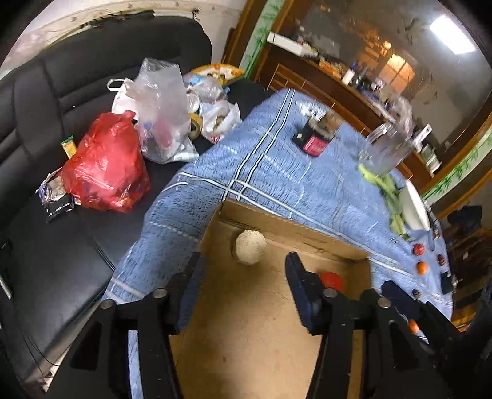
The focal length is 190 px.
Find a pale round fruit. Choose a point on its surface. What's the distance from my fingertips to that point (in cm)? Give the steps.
Where the fingertips would meet: pixel (244, 255), depth ≈ 13.1 cm
Pale round fruit: pixel (250, 247), depth ≈ 16.3 cm
Ahead = object depth − fingertip depth = 16.3 − 13.1 = 3.2 cm
Right of the fingertips ≈ 0.5 cm
Down from the fingertips ≈ 0.1 cm
Distance = √(ahead² + right² + down²) = √(3.2² + 0.5² + 0.1²) = 3.2 cm
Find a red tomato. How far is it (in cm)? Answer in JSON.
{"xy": [331, 278], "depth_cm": 18.4}
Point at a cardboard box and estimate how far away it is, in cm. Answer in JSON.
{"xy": [307, 233], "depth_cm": 18.7}
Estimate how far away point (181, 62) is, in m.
0.71
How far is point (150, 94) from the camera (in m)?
0.39
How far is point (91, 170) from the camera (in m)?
0.34
